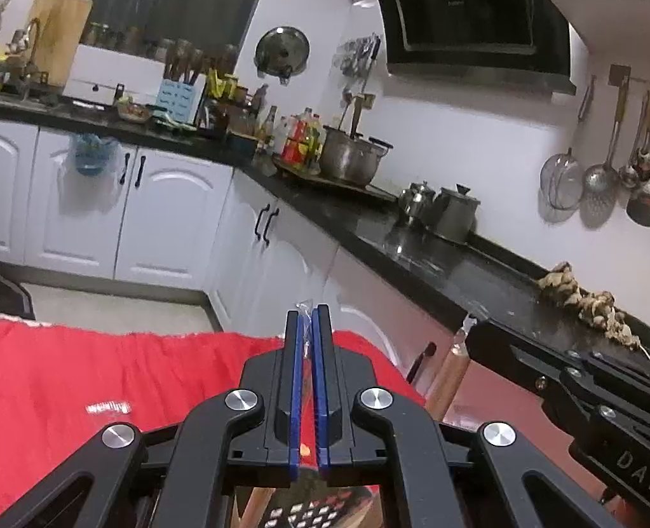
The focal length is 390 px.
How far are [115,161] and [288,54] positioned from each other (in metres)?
1.144

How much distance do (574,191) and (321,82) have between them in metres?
1.607

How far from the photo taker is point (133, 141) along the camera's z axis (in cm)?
129.8

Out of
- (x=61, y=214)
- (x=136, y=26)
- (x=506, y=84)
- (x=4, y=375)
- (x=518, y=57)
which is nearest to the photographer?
(x=4, y=375)

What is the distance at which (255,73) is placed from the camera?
1.917 m

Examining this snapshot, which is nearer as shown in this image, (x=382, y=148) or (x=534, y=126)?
(x=534, y=126)

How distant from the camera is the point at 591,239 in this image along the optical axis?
0.890 metres

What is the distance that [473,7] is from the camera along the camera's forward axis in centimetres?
102.4

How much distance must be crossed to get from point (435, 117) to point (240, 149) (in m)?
0.894

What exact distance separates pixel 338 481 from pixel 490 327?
109mm

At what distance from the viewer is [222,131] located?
5.963 feet

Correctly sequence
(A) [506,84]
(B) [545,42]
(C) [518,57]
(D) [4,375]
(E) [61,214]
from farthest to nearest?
(E) [61,214] > (A) [506,84] > (C) [518,57] > (B) [545,42] > (D) [4,375]

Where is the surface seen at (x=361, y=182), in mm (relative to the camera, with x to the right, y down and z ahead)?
(134, -292, 1389)

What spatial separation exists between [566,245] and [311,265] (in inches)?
28.37

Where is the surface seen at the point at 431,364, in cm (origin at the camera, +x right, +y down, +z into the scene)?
(18.4, 17.4, 64.2)

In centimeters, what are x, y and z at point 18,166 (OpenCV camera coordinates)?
(-114.3, -34.3, 110.1)

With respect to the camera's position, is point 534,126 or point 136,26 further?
point 136,26

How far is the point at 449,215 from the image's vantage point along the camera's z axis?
1157mm

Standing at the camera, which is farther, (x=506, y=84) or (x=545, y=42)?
(x=506, y=84)

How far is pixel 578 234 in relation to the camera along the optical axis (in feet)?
3.040

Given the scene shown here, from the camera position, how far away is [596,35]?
2.480ft

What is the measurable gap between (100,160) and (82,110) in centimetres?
39.5

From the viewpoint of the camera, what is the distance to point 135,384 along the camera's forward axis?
403 mm
